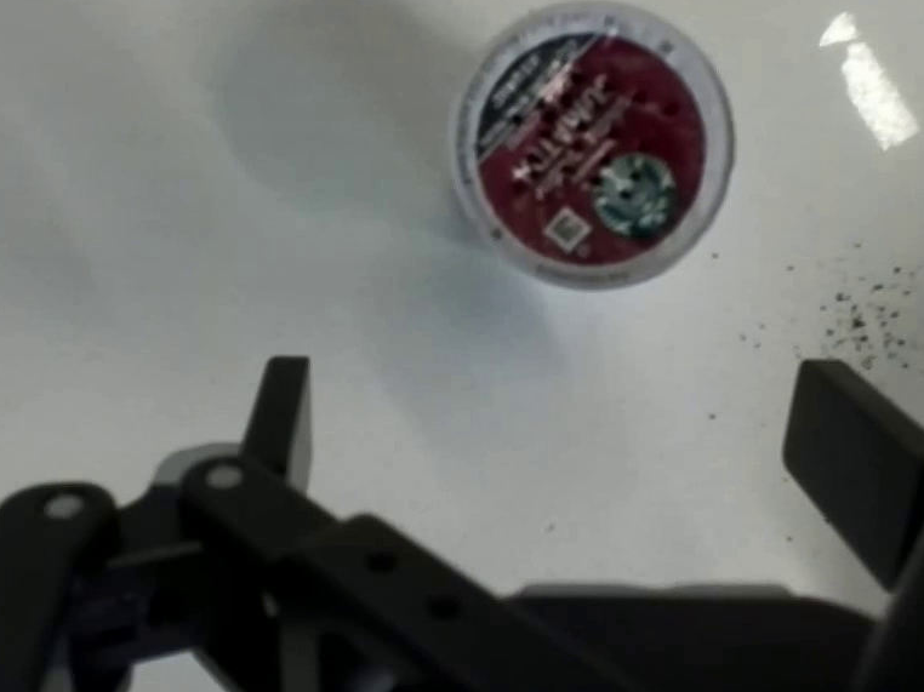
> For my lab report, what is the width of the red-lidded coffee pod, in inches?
1.9
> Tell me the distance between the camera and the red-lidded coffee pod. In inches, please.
6.3
